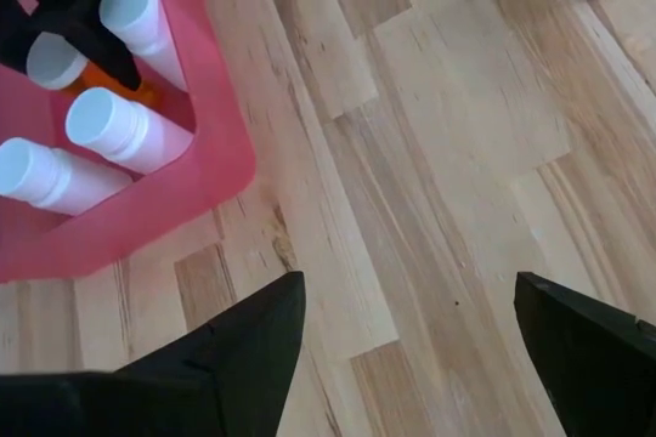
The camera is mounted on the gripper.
1. In which lateral direction, left or right, does the white bottle at x=38, y=175 sit relative to the gripper?
left
2. how far forward must the claw go to be level with the white bottle at x=38, y=175
Answer in cm.
12.8
